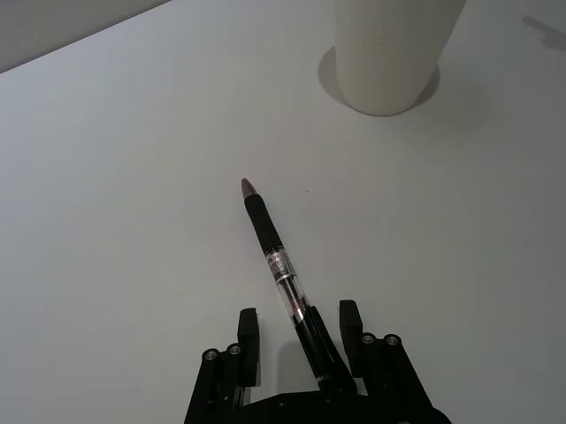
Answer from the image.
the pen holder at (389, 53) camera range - 8.1 inches.
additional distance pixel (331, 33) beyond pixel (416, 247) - 3.6 inches.
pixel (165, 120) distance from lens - 9.8 inches.
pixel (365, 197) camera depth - 8.7 inches.
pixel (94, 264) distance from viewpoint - 7.8 inches.
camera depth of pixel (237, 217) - 8.4 inches.
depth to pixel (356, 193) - 8.8 inches.
